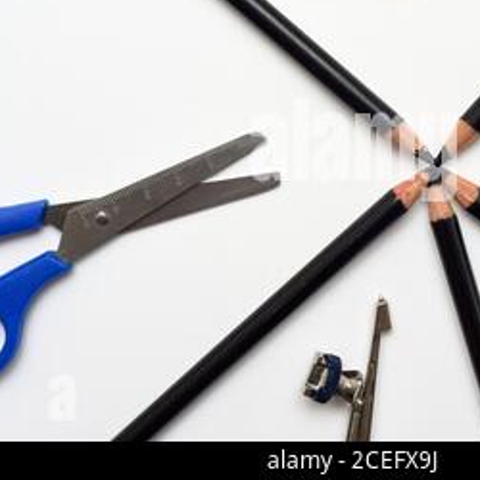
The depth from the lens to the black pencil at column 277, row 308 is 391 millimetres.
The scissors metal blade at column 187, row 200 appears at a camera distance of 397 millimetres.
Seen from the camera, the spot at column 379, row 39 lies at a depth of 400 millimetres.
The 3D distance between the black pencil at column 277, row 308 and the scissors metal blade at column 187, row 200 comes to 40 millimetres.
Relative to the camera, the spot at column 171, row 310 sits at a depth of 402 millimetres.
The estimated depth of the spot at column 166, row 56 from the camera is 402 millimetres.
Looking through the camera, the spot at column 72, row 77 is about 404 millimetres away.
